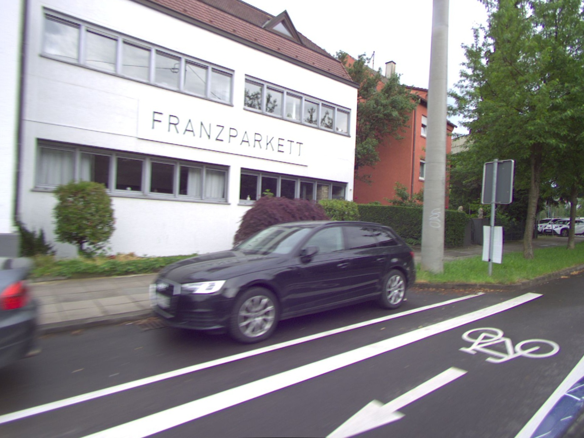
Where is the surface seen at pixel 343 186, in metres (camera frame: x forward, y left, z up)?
(19.86, -2.81, 1.71)

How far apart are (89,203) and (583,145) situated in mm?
15463

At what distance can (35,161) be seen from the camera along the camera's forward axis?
35.7 feet

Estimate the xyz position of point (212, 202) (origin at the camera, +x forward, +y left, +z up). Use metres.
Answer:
(14.50, 3.18, 0.66)

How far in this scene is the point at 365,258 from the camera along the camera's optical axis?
5718mm

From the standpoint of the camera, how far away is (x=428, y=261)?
8.88 metres

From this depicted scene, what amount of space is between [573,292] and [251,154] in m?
11.7

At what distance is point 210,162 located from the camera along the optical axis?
1453 centimetres

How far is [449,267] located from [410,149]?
1519 centimetres

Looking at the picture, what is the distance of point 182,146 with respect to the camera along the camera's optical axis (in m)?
13.7

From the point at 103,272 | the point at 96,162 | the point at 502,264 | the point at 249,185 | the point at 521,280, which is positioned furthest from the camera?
the point at 249,185

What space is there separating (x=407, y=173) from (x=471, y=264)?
1457 cm

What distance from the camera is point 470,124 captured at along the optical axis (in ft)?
34.8

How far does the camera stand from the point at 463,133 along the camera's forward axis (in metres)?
12.8

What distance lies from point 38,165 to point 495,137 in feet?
47.3

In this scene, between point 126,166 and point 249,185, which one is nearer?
point 126,166

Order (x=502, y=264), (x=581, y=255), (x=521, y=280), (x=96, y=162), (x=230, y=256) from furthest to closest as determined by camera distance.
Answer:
(x=96, y=162)
(x=581, y=255)
(x=502, y=264)
(x=521, y=280)
(x=230, y=256)

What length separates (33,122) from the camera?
10726mm

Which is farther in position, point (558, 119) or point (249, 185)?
point (249, 185)

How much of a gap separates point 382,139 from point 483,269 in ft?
47.1

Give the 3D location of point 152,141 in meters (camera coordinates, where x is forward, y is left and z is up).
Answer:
(12.95, 5.04, 2.71)

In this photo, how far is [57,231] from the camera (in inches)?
358

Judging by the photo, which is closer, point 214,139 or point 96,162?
point 214,139
